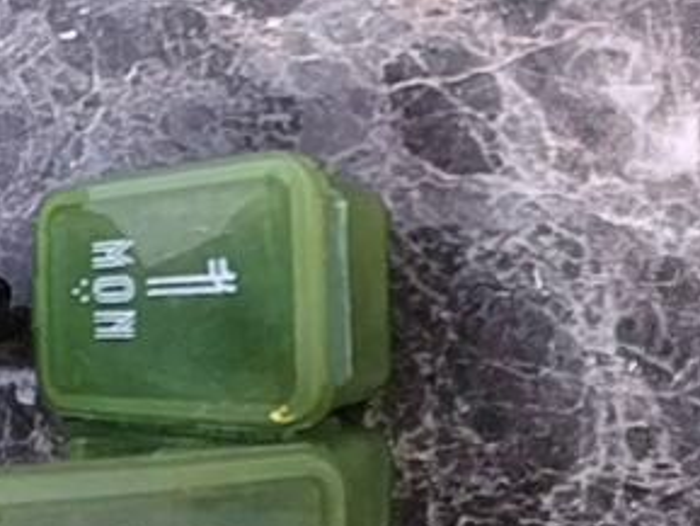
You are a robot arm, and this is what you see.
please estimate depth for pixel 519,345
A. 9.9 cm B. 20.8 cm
A
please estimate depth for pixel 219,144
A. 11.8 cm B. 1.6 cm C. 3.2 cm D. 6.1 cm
A
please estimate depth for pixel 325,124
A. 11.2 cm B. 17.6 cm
A
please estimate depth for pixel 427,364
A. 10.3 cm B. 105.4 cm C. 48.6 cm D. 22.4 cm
A
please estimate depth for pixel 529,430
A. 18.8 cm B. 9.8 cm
B
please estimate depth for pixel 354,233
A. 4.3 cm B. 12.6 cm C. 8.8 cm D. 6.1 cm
C
